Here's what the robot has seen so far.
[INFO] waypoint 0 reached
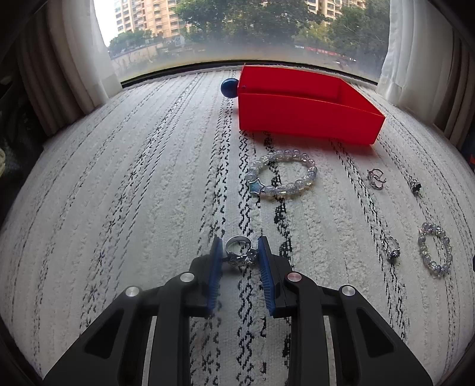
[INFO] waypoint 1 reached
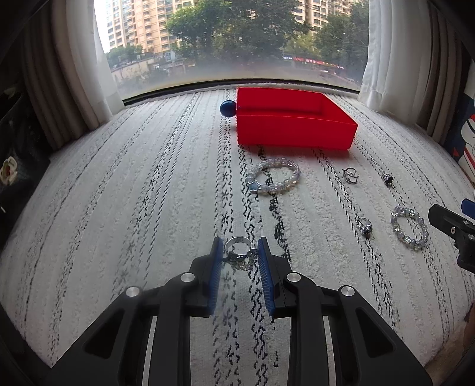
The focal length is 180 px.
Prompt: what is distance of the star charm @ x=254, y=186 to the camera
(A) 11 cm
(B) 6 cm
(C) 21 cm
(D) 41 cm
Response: (C)

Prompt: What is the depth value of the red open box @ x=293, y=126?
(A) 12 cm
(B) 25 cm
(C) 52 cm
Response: (B)

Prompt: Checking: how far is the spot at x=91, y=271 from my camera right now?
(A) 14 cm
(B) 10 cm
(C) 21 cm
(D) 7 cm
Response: (A)

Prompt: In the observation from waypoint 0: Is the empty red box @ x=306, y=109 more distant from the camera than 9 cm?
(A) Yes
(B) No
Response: (A)

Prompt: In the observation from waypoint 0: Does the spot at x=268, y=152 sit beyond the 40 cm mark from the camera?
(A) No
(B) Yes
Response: (A)

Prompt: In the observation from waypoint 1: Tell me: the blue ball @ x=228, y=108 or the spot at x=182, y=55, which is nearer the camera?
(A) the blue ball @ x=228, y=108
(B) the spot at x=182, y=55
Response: (A)

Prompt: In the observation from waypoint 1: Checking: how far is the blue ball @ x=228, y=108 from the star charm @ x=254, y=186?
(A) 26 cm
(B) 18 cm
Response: (B)

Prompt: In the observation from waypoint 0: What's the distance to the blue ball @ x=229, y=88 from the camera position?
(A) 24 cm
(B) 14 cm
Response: (A)

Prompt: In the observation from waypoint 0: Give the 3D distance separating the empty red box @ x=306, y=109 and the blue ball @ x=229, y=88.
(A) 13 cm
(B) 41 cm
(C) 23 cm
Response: (A)

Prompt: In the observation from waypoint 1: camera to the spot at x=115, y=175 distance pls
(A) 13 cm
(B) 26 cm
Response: (B)

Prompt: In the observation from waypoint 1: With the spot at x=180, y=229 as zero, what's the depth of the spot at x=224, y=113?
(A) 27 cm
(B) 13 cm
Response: (B)

